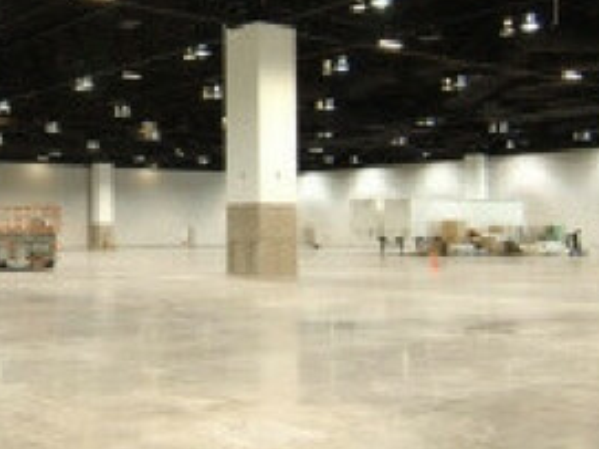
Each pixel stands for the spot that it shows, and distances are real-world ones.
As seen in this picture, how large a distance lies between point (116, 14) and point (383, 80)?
13.9 m

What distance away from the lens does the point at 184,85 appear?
124 feet

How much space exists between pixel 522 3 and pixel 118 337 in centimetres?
1864

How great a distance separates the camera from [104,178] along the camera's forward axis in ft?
213

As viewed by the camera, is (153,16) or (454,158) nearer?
(153,16)

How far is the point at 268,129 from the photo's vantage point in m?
26.0

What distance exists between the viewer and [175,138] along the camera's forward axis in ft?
185

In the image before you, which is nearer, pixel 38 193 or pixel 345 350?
pixel 345 350

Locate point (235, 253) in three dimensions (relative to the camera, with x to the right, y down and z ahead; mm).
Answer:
(-1996, 866, 27088)

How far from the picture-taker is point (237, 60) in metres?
26.0

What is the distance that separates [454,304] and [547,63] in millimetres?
17542

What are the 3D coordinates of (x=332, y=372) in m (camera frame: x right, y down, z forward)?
(0.32, 1.58, 9.76)

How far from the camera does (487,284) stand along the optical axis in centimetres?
2588

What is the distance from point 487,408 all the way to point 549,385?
1.44 meters

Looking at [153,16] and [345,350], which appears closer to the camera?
[345,350]

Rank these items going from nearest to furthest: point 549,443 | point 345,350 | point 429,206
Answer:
point 549,443 → point 345,350 → point 429,206

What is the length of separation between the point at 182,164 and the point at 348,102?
103ft

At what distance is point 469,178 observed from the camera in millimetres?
67069

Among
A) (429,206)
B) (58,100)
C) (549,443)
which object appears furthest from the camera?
(429,206)

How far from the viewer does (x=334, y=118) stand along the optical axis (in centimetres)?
4771

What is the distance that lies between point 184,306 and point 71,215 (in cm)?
5252

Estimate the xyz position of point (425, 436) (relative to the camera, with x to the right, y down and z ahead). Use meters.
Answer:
(0.89, 1.56, 6.88)

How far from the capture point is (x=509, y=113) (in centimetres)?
4803
